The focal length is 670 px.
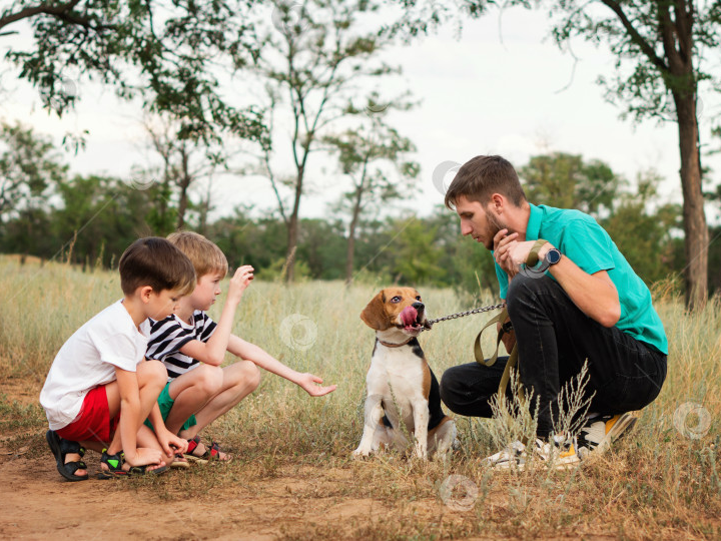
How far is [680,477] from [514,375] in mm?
951

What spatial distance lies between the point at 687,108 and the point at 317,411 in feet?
27.1

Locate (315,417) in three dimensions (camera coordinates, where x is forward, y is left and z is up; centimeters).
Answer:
(467, 31, -103)

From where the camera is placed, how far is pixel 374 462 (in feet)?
11.9

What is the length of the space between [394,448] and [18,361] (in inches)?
190

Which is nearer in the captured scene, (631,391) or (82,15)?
(631,391)

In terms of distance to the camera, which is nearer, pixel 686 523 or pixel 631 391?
pixel 686 523

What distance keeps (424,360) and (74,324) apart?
5156 mm

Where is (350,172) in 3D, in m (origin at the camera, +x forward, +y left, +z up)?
(27.06, 0.39, 3.96)

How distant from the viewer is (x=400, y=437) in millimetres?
4084

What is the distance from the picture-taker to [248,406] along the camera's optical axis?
5142mm

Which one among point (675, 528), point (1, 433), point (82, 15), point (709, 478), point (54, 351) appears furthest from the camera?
point (82, 15)

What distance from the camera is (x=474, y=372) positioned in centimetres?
399

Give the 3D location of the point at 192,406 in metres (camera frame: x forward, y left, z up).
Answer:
(3.80, 0.96, -0.77)

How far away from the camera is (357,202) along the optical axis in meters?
27.5

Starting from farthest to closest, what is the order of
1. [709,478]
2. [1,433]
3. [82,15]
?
[82,15] > [1,433] > [709,478]

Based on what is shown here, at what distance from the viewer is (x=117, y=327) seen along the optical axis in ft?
11.1

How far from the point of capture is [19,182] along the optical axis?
39.3 meters

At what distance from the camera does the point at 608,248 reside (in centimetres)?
340

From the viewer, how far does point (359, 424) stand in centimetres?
459

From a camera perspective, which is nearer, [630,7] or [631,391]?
[631,391]

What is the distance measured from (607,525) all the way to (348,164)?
24341mm

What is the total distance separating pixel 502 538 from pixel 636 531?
0.53 meters
